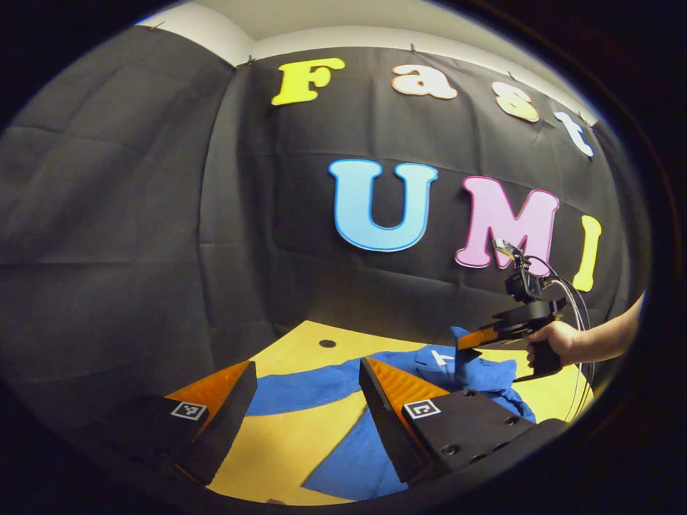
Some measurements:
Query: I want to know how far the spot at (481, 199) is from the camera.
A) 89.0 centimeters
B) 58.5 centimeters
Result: B
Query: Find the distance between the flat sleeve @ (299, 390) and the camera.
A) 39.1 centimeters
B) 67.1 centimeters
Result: A
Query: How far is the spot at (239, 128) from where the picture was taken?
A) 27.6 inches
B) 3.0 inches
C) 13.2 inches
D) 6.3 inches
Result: A
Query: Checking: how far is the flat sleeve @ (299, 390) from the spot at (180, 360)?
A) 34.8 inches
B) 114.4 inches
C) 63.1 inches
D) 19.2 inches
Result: D
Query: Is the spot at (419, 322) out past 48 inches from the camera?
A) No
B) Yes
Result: A
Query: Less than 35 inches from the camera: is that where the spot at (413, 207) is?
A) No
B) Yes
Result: B
